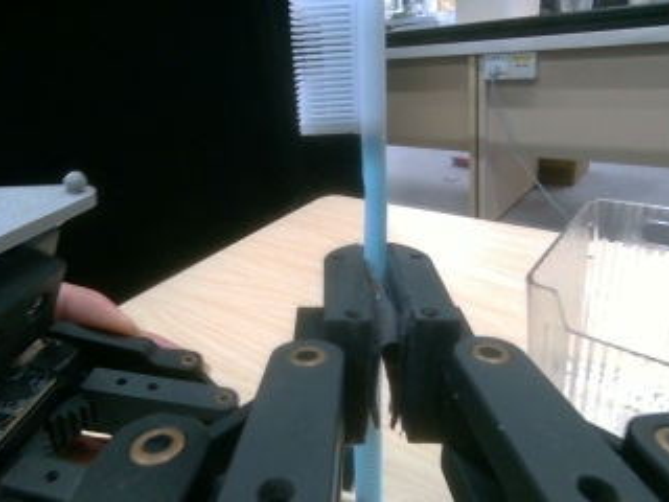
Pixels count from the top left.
**Question:** Point 638,218 is how far from the camera?
(A) 0.083m
(B) 0.252m
(C) 0.145m
**Answer:** B

**Question:** Would you say point 571,84 lies more than 1m from where the camera is?
(A) Yes
(B) No
**Answer:** A

**Question:** How far from the camera would you say the blue toothbrush at 371,210 is?
(A) 0.010m
(B) 0.022m
(C) 0.047m
(D) 0.102m
**Answer:** D

**Question:** What depth would a depth sensor at the camera report for point 398,201?
(A) 2.285m
(B) 3.485m
**Answer:** A

**Question:** As seen in the photo, which lies farther from the camera: point 312,210 or point 391,358?
(A) point 391,358
(B) point 312,210
**Answer:** B

**Question:** Camera distance of point 402,195?
(A) 1.529m
(B) 2.344m
(C) 0.997m
**Answer:** B

**Question:** how far is it the blue toothbrush at 371,210 to point 638,218
(A) 0.220m
(B) 0.085m
(C) 0.137m
(D) 0.053m
**Answer:** A

**Question:** What is the distance between the camera and point 492,187?
(A) 3.432m
(B) 1.819m
**Answer:** B

